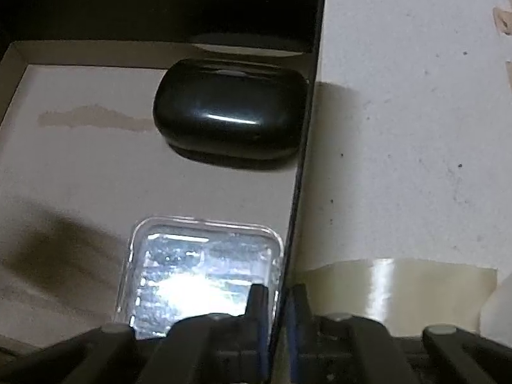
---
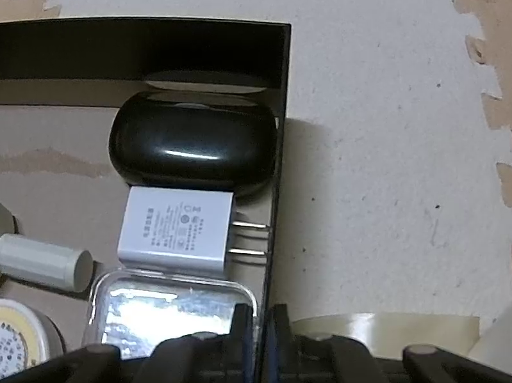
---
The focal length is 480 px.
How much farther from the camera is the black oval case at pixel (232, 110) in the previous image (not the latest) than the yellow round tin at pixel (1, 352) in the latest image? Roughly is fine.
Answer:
0.05 m
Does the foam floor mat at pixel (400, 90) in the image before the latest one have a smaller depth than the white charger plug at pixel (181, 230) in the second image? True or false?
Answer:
false
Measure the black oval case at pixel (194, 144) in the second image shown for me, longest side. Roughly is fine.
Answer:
0.08 m
